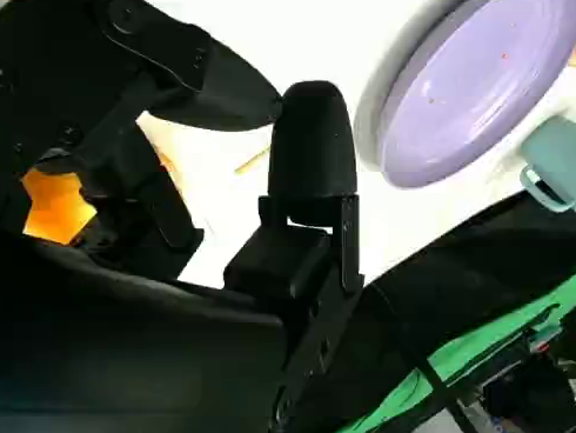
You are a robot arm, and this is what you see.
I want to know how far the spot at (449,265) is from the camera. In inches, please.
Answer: 39.7 inches
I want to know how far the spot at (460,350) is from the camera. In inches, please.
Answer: 37.0 inches
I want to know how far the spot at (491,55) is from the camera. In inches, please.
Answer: 14.0 inches
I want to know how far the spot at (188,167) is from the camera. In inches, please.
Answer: 10.9 inches
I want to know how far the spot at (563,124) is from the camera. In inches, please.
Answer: 20.4 inches
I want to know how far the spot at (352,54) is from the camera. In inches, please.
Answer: 10.9 inches
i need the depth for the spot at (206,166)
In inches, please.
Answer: 11.2 inches
